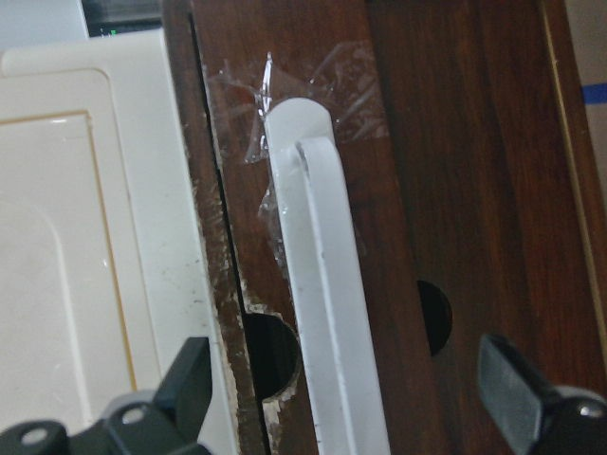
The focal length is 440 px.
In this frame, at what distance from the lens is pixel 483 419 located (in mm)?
210

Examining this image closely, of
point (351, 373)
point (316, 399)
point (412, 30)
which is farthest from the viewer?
point (412, 30)

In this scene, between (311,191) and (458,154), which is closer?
(311,191)

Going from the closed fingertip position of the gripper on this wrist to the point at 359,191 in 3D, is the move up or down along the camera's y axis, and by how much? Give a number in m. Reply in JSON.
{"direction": "up", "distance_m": 0.054}

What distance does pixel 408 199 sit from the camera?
21.0 centimetres

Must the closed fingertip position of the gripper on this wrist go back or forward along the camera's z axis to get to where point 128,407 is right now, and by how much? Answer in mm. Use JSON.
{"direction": "back", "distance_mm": 63}

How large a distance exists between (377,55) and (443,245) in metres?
0.095

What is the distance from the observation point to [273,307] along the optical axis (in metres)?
0.187

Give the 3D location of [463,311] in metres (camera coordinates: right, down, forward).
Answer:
(0.073, 0.041, 0.213)

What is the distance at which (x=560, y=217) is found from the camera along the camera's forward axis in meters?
0.223

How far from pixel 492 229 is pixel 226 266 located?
5.08 inches

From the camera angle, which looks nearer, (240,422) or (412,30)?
(240,422)

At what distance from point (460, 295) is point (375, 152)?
0.080m

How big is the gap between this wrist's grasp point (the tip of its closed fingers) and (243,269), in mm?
52

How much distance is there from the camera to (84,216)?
0.194m

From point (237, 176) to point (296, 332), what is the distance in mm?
70

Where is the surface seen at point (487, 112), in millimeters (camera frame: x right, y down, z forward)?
(87, -56, 219)

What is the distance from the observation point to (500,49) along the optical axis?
0.725 ft

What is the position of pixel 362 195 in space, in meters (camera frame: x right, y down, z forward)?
(0.023, -0.013, 0.196)

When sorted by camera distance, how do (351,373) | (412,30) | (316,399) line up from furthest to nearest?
1. (412,30)
2. (316,399)
3. (351,373)

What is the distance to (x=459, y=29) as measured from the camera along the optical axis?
21.8 centimetres

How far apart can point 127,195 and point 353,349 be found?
118mm

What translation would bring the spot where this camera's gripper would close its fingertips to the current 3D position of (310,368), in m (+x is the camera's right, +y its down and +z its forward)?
(-0.012, 0.020, 0.022)

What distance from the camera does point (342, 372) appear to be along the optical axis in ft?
0.512

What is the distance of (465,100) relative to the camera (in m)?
0.217

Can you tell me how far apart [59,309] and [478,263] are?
0.631ft

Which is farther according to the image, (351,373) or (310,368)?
(310,368)
